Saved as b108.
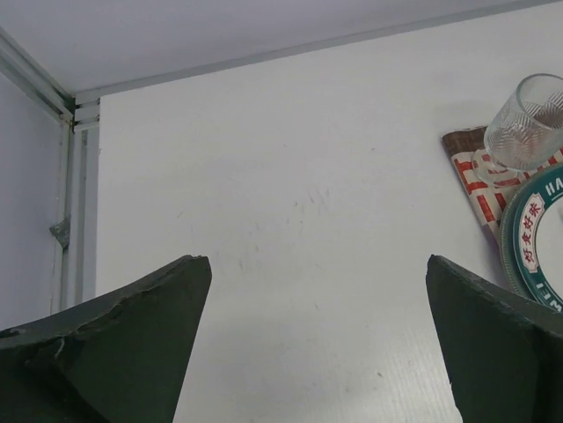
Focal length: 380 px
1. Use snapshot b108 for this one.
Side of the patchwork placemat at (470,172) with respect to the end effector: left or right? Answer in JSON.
{"answer": "right"}
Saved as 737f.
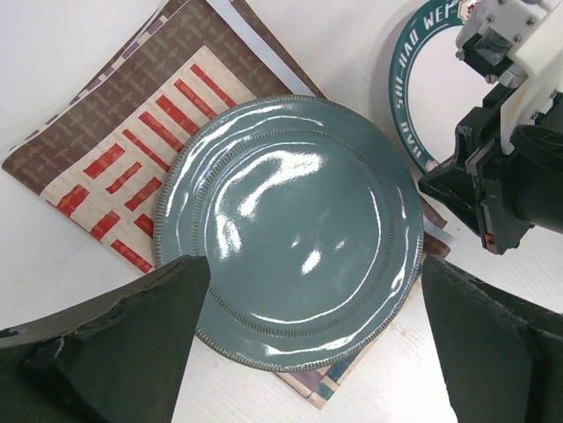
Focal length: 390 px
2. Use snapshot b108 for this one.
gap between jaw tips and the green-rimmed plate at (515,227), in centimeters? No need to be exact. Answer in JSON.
{"answer_cm": 31}
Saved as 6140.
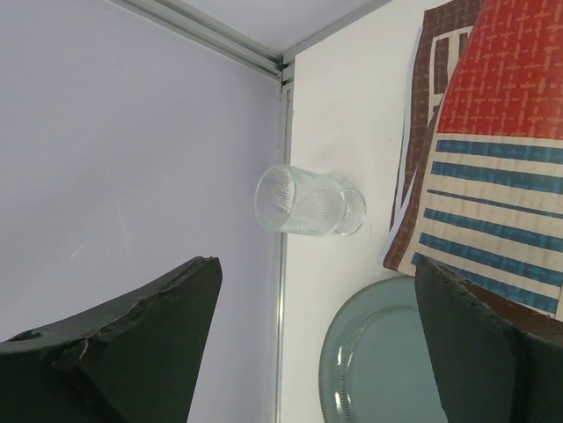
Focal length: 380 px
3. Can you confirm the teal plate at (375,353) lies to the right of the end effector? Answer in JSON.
{"answer": true}
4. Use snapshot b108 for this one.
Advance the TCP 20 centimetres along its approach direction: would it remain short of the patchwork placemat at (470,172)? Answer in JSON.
{"answer": true}
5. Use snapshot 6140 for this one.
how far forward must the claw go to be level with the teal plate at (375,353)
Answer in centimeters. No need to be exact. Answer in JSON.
{"answer_cm": 8}
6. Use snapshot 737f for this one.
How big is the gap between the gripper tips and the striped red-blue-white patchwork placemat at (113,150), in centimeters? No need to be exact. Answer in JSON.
{"answer_cm": 22}
